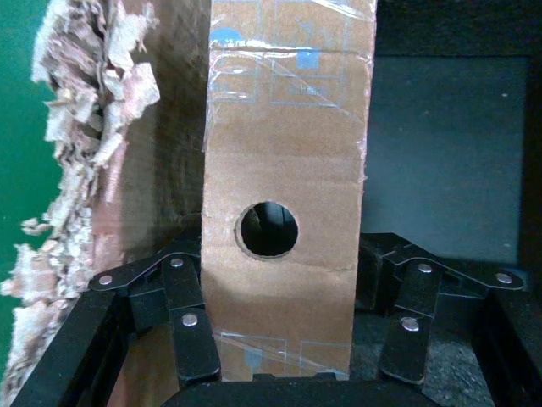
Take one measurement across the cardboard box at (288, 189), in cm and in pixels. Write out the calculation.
True span ≈ 5.0 cm
Endpoints: (204, 185), (362, 193)
Apparent span = √((362 − 204)² + (193 − 185)²) = 158 px
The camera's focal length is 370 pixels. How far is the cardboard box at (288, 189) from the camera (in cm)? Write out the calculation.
Distance = focal length × true span ÷ apparent span = 370 × 5.0 ÷ 158 = 11.7 cm
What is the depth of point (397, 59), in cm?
30.0
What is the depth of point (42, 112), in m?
0.333
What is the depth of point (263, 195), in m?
0.118
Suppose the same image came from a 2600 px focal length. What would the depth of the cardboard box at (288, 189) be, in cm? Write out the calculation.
Distance = focal length × true span ÷ apparent span = 2600 × 5.0 ÷ 158 = 82.3 cm
